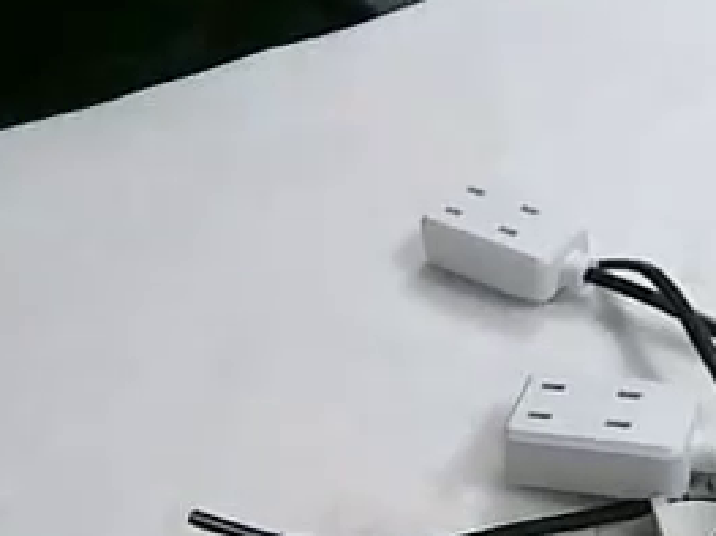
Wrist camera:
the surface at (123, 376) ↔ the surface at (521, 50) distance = 9 in.
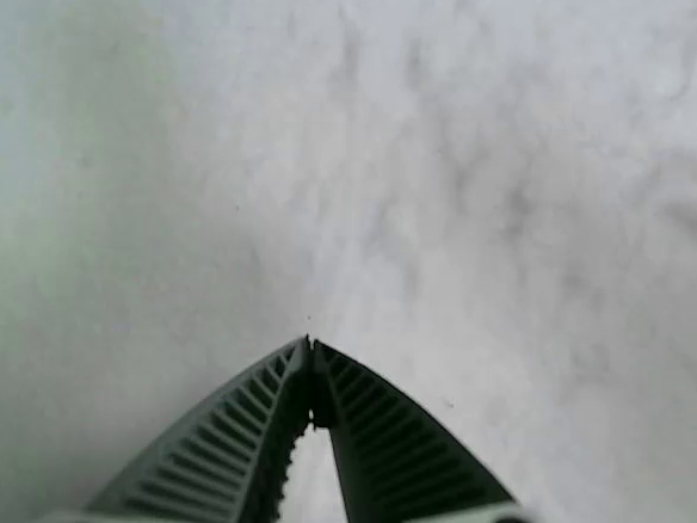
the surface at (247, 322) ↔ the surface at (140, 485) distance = 3 in.
